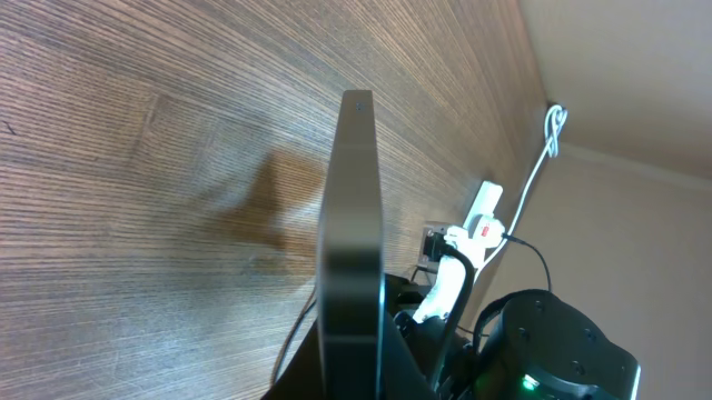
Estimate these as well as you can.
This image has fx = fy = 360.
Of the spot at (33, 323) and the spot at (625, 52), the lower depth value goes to the spot at (33, 323).
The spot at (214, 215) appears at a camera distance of 23.5 cm.
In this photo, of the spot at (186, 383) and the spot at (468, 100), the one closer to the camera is the spot at (186, 383).
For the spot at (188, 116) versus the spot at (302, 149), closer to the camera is the spot at (188, 116).
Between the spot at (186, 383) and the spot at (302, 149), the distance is 19.9 cm.
